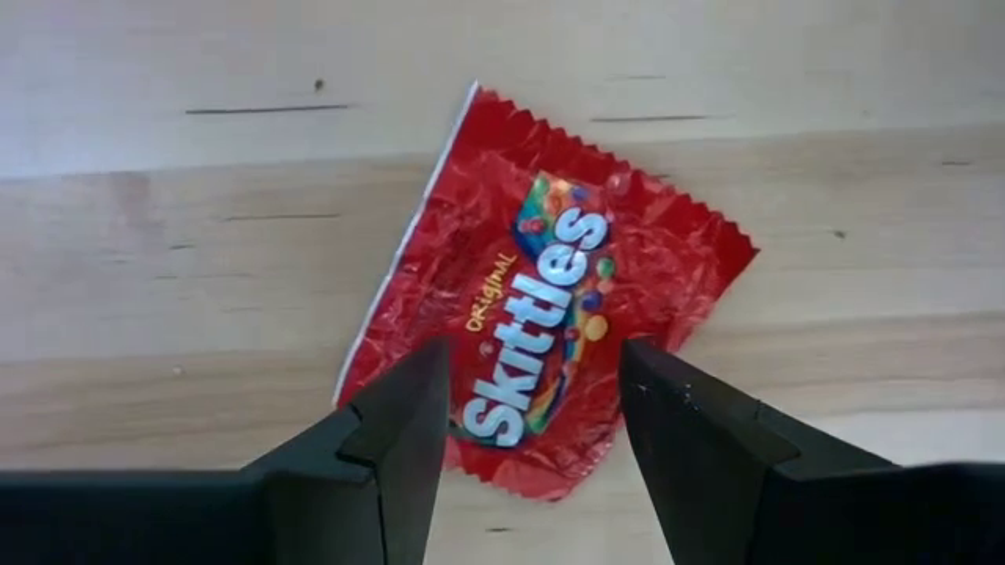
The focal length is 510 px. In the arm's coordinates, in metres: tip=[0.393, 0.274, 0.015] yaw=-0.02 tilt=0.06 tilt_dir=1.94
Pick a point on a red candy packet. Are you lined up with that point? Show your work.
Red candy packet: at (534, 330)
Spot straight below the gripper: (547, 354)
Offset right in the picture ≈ -0.003 m
Offset up in the picture ≈ 0.006 m
Picture right, in the arm's axes = (cos(yaw), sin(yaw)) = (cos(-0.02), sin(-0.02)) = (1.000, -0.020)
Picture up, in the arm's axes = (-sin(yaw), cos(yaw)) = (0.020, 1.000)
Move = offset right · picture right + offset up · picture up = -0.003 · (1.000, -0.020) + 0.006 · (0.020, 1.000) = (-0.003, 0.006) m
New position = tip + move = (0.393, 0.274) + (-0.003, 0.006) = (0.390, 0.280) m
Distance to move = √((-0.003)² + 0.006²) = 0.007 m
Lined up (within 0.02 m)? 0.007 < 0.02, so yes
